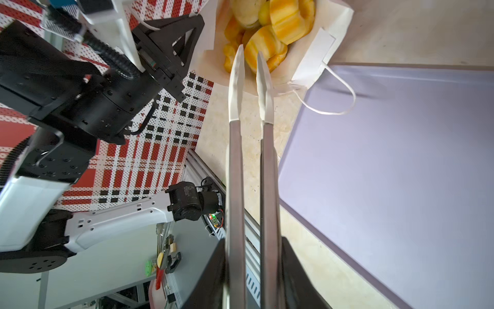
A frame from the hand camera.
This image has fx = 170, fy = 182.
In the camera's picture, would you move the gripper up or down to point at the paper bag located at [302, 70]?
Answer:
Up
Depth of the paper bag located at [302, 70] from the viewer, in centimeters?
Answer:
31.8 centimeters
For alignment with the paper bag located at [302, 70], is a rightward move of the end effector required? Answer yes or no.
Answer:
Yes
